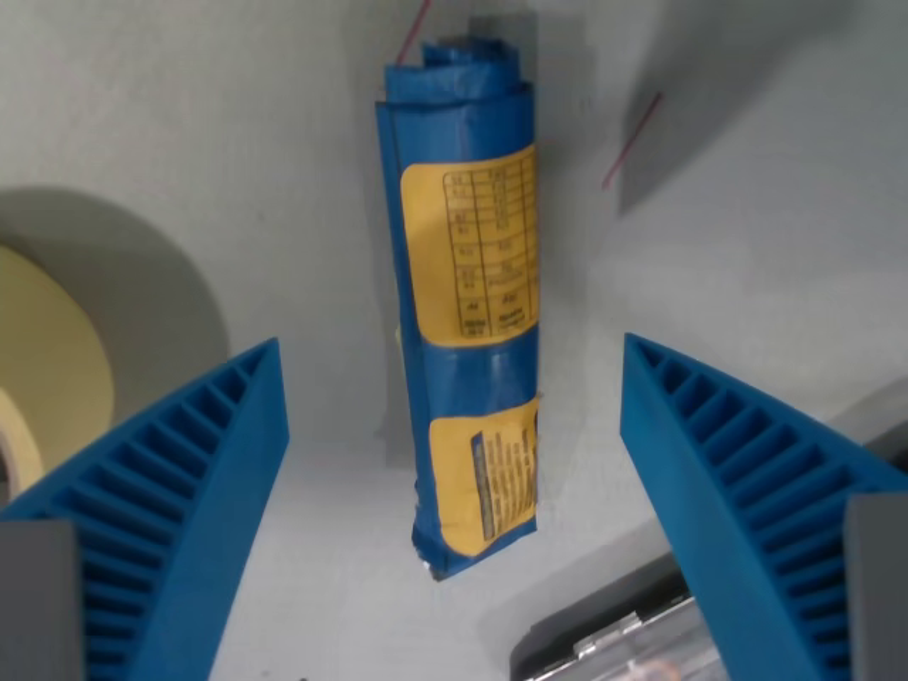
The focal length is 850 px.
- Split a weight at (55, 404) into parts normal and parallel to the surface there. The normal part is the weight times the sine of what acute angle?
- 2°
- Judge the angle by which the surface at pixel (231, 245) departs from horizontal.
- 0°
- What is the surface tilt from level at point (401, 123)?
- 43°
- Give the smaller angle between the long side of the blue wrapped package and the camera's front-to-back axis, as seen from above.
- 3°
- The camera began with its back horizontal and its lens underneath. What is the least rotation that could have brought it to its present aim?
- 25°
